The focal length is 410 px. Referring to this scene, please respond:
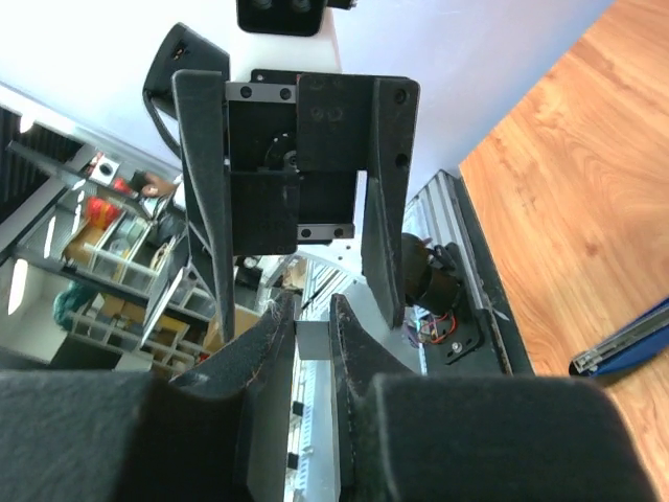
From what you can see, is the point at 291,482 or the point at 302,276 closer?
the point at 291,482

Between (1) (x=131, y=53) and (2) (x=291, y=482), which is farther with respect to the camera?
(2) (x=291, y=482)

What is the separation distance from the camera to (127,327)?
4.53 meters

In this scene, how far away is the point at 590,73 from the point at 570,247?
0.901 feet

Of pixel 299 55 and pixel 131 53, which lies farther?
pixel 131 53

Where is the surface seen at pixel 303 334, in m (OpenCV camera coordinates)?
(-0.010, 0.029, 0.140)

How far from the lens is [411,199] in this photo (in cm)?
87.6

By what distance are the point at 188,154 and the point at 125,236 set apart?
14.659 feet

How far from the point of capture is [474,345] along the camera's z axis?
52.2 cm

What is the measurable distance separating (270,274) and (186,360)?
3609 mm

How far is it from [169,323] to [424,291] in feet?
14.53

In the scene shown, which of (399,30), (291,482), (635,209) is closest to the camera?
(635,209)

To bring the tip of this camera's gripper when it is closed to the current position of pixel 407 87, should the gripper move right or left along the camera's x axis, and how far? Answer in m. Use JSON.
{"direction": "right", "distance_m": 0.044}

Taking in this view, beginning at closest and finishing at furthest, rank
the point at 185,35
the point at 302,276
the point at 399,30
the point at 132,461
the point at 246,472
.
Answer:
the point at 132,461, the point at 246,472, the point at 185,35, the point at 399,30, the point at 302,276

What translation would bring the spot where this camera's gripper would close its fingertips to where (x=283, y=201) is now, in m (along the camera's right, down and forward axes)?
(-0.020, -0.045, 0.074)

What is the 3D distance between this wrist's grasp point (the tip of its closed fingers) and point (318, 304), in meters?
0.95

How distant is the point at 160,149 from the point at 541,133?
2.249 ft

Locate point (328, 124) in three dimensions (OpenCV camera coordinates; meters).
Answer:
(-0.001, -0.064, 0.210)

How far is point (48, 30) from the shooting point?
0.67 meters

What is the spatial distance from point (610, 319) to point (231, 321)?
0.39 m

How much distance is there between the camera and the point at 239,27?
0.651 ft

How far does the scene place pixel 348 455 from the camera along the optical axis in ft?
0.19

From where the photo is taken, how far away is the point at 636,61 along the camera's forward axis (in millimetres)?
501

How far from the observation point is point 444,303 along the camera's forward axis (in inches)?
22.70

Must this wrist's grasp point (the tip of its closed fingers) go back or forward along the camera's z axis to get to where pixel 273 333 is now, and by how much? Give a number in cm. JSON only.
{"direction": "back", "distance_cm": 4.8}

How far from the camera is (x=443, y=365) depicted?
562 mm

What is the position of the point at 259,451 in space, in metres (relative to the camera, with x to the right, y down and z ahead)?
(-0.012, 0.033, 0.066)
